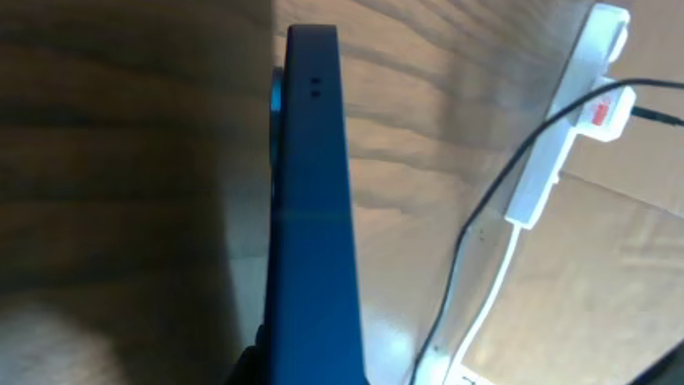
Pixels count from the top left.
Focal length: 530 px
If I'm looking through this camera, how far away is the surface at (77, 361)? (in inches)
3.5in.
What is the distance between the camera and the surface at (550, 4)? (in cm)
31.7cm.
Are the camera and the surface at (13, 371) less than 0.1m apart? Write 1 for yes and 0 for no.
1
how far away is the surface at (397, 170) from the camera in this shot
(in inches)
7.7in.
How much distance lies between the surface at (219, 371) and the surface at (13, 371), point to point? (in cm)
6.4cm.
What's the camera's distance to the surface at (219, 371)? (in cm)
13.6cm.
